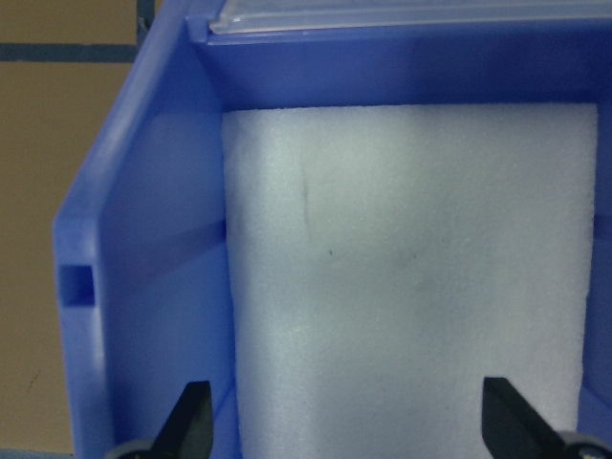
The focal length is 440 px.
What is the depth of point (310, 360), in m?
0.222
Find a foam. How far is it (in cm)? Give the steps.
Pixel: (408, 243)
Edge pixels: (231, 284), (587, 280)
Size in pixels = sqrt((587 - 231)**2 + (284 - 280)**2) = 356 px
Actual size ~ 17.2 cm
Depth = focal length * actual size / size in pixels = 440 * 17.2 / 356 = 21.3 cm
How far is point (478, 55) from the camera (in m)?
0.180
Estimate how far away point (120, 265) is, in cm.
12.7
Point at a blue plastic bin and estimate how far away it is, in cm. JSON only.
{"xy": [143, 282], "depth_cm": 14.2}
